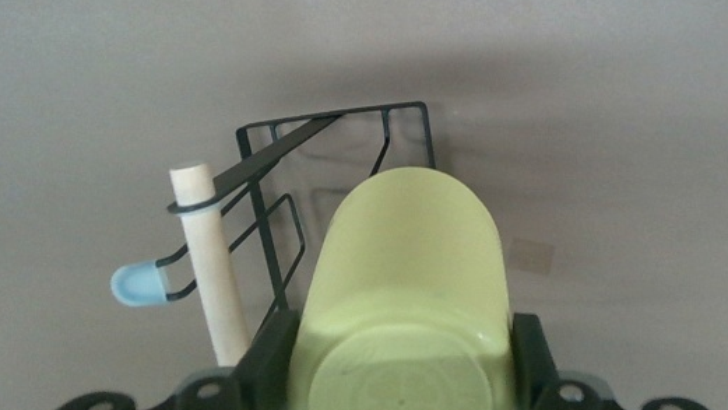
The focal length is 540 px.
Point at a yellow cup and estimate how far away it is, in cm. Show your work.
Position in the image: (403, 364)
Endpoints: (302, 321), (509, 321)
Size in pixels = 509 - 302 = 207 px
Physical size ≈ 4.9 cm
Depth = focal length * physical size / size in pixels = 540 * 4.9 / 207 = 12.8 cm
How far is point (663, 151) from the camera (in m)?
0.349
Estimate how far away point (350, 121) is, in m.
0.367
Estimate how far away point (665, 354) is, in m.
0.384
